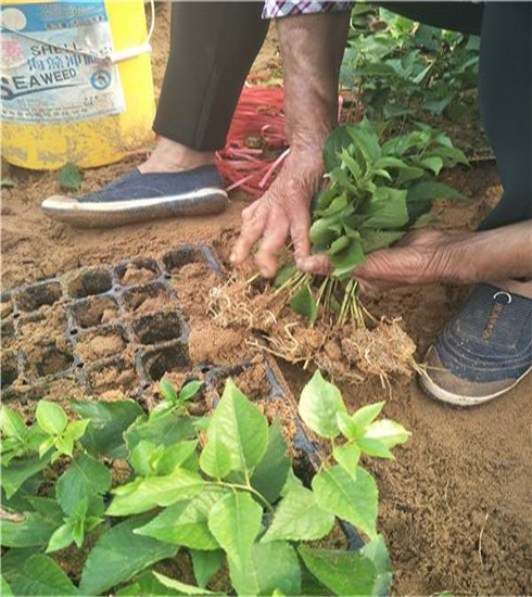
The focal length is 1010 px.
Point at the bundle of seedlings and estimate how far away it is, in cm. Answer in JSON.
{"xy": [346, 238], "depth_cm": 101.9}
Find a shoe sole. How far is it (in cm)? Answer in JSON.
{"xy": [135, 208], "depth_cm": 130.8}
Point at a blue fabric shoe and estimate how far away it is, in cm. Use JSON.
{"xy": [143, 198], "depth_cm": 132.1}
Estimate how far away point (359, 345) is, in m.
1.088
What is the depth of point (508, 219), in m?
1.058
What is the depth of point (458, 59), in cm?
148.5
